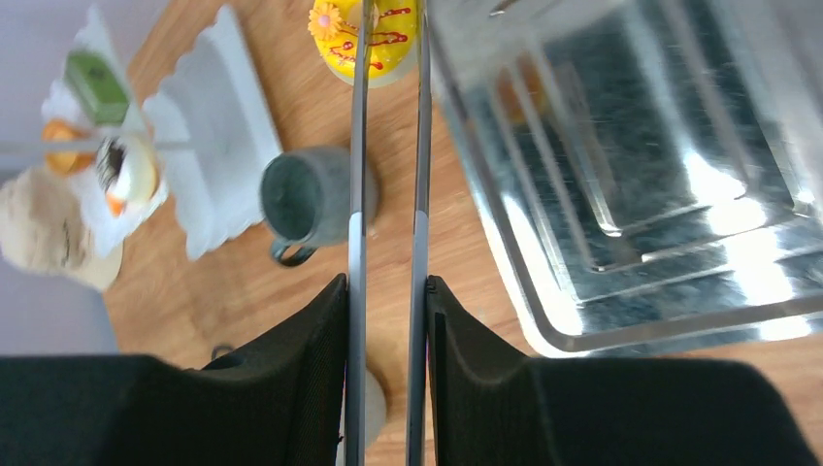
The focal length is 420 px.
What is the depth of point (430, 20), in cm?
36.1
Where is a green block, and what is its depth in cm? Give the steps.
Position in the image: (89, 78)
Edges: (78, 99), (115, 76)
Apparent size = √((115 - 78)² + (99 - 76)²) = 44 px
Physical size ≈ 4.2 cm
Distance from the camera = focal length × physical size / apparent size = 420 × 4.2 / 44 = 40.1 cm
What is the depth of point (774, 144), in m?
0.25
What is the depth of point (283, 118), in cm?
48.1
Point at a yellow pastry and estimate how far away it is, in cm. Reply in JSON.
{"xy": [389, 39], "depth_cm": 20.7}
